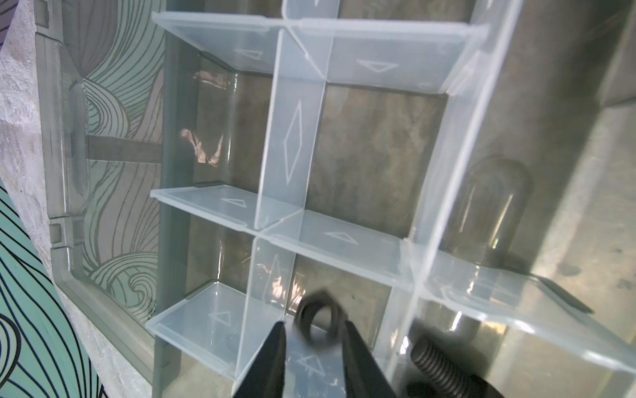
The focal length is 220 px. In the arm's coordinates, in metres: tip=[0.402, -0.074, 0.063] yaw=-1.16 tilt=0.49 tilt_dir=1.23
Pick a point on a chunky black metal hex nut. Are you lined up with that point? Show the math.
Chunky black metal hex nut: at (319, 300)
Where the gripper would land: (343, 275)
Offset right in the image ~ -0.016 m
Offset up in the image ~ -0.018 m
Image right, in the arm's axes = (cos(yaw), sin(yaw)) = (cos(-1.16), sin(-1.16)) = (0.399, -0.917)
Image up, in the arm's axes = (-sin(yaw), cos(yaw)) = (0.917, 0.399)
Move = offset right * image right + offset up * image up = -0.016 * (0.399, -0.917) + (-0.018) * (0.917, 0.399) = (-0.023, 0.007) m
New position = tip + move = (0.402, -0.074) + (-0.023, 0.007) = (0.379, -0.067) m
Length of the move = sqrt((-0.023)**2 + 0.007**2) = 0.024 m
Lined up (within 0.02 m)? 0.024 >= 0.02, so no
